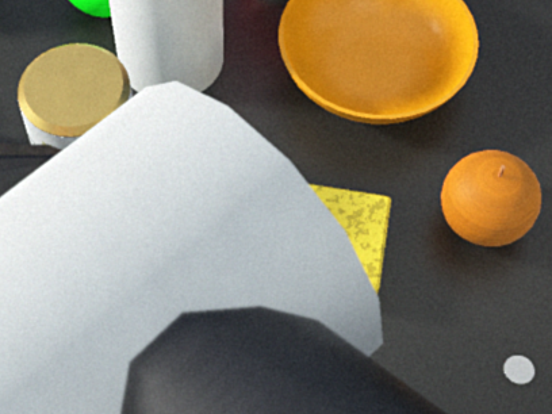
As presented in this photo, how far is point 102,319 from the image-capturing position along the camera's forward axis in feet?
0.833

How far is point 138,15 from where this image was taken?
0.712 meters

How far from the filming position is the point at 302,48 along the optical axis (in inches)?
31.34

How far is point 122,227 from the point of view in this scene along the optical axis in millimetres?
265

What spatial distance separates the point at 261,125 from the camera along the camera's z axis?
0.782 meters

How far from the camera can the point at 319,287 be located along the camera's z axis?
0.908ft

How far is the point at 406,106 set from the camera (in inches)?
30.83
